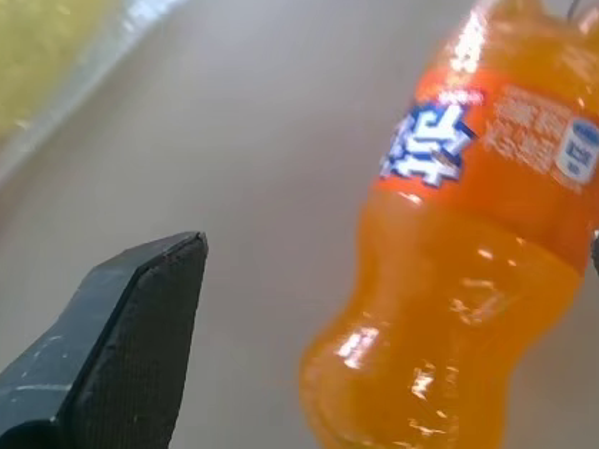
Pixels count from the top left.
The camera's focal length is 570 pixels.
farther from camera (the spot at (333, 401) vs the spot at (69, 26))	the spot at (69, 26)
front-most of the spot at (137, 279), the spot at (330, 409)	the spot at (137, 279)
the spot at (147, 435) camera depth	7 cm
